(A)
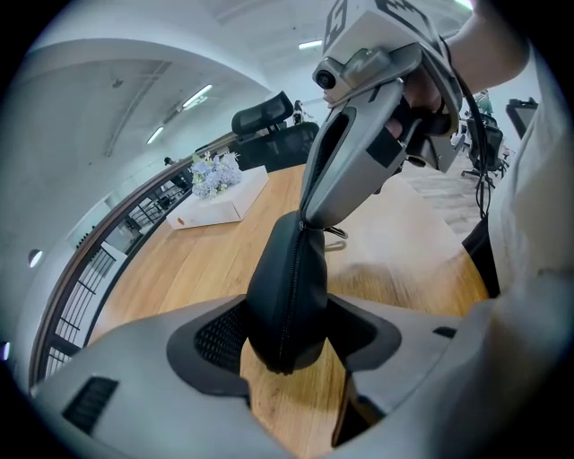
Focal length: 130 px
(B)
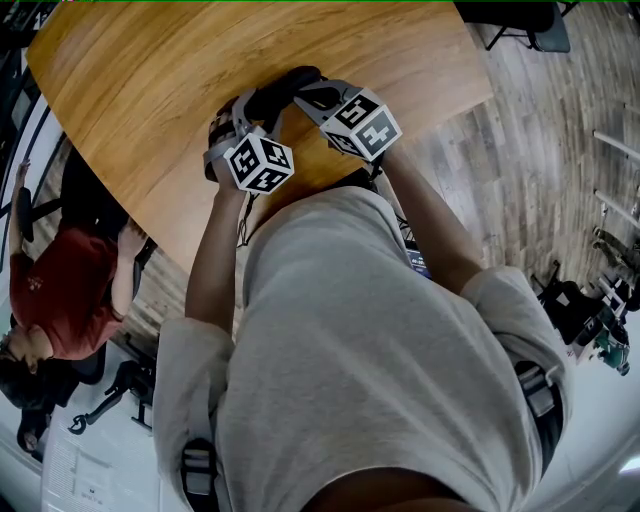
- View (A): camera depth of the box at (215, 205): 30.5 cm.
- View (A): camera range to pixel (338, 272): 16.5 cm.
